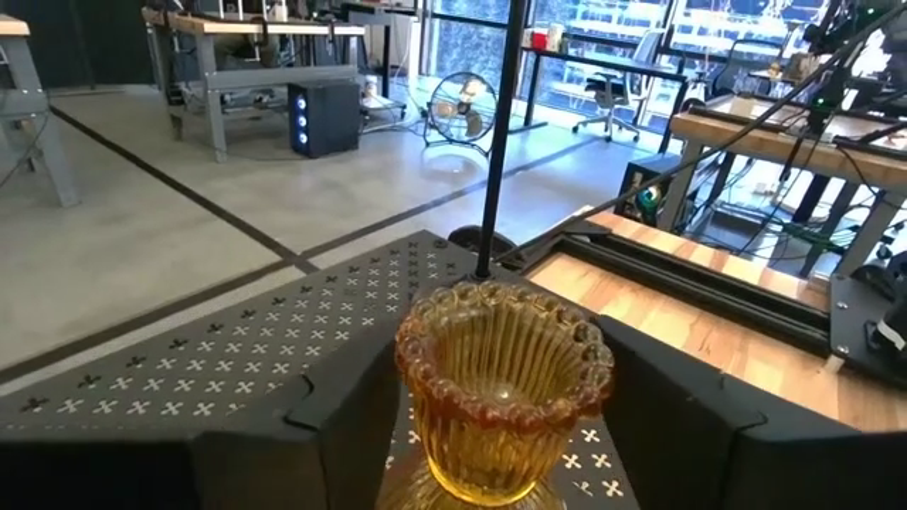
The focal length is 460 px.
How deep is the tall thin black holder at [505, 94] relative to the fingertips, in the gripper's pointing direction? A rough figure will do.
11 cm

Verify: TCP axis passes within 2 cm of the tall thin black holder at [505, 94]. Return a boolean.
false

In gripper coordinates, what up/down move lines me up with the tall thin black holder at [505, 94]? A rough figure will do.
6 cm up

